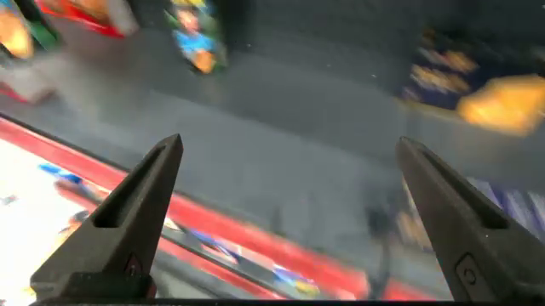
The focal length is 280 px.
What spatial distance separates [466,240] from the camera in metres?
0.078

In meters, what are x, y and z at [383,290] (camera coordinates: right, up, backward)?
(0.109, -0.133, -0.272)

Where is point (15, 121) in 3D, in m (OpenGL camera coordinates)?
(-0.356, 0.046, -0.385)

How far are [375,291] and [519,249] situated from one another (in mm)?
237

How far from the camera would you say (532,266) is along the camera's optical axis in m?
0.065

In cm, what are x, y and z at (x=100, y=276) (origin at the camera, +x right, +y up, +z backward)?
(-3.7, -2.7, -6.1)

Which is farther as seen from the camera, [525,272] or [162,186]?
[162,186]

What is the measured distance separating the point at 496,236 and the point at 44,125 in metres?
0.486

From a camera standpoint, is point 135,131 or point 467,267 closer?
point 467,267

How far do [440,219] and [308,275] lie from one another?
0.240 m

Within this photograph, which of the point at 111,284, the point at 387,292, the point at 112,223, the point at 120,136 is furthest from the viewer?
the point at 120,136

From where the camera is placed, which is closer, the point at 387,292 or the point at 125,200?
the point at 125,200

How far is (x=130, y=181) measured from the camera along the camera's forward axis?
0.092m

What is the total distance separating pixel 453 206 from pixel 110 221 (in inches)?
4.02

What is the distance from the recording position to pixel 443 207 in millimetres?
90

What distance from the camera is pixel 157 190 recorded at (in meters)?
0.097

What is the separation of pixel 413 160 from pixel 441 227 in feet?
0.091

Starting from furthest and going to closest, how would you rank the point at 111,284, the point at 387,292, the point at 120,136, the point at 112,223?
the point at 120,136, the point at 387,292, the point at 112,223, the point at 111,284

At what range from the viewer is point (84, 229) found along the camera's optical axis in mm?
74

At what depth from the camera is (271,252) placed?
1.005ft

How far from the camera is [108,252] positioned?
0.220 feet

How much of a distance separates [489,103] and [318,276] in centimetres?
34.6

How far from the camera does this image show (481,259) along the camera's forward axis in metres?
0.073
